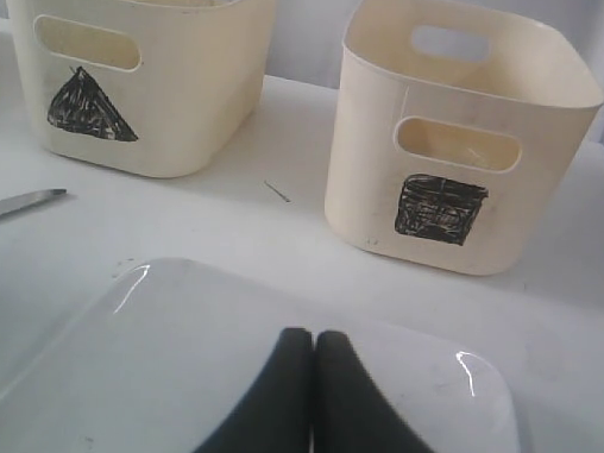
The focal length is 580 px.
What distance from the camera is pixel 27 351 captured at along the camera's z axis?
1.114 feet

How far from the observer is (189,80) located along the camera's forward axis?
1.471ft

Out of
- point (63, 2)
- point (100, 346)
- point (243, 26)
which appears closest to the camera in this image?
point (100, 346)

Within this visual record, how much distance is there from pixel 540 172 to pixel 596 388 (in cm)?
14.1

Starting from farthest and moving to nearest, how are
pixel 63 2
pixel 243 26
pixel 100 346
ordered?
pixel 243 26 → pixel 63 2 → pixel 100 346

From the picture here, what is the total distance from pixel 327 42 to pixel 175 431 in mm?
586

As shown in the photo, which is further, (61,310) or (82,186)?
(82,186)

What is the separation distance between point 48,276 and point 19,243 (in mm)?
45

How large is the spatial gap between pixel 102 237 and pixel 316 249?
15.9 centimetres

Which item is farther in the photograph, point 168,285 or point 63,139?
point 63,139

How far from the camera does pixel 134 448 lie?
0.971ft

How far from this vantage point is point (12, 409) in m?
0.296

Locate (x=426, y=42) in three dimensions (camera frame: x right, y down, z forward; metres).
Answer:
(0.132, -0.196, 0.618)

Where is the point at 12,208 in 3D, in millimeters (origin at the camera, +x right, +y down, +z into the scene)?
(-217, -14, 449)

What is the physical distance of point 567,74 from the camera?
46.6cm

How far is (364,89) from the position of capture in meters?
0.370

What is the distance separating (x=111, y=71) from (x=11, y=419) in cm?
25.8

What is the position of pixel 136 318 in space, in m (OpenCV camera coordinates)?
(-0.102, 0.056, 0.364)

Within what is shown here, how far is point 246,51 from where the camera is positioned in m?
0.527

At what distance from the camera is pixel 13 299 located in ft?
1.224

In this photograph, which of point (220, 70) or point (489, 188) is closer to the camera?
point (489, 188)

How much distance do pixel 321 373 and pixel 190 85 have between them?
389 millimetres

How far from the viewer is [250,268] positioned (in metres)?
0.427
